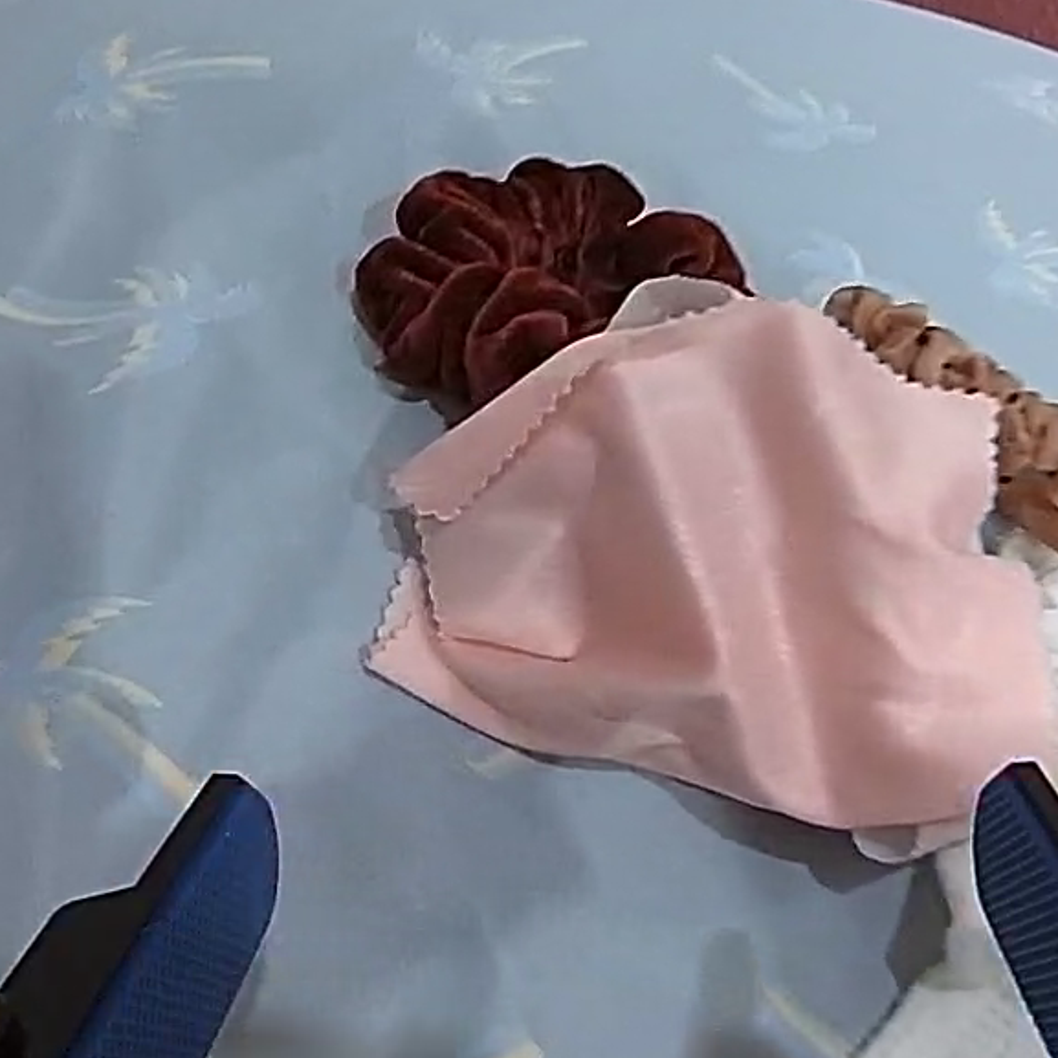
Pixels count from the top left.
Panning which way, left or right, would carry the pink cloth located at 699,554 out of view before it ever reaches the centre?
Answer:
left
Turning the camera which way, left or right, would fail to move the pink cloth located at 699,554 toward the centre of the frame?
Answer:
left
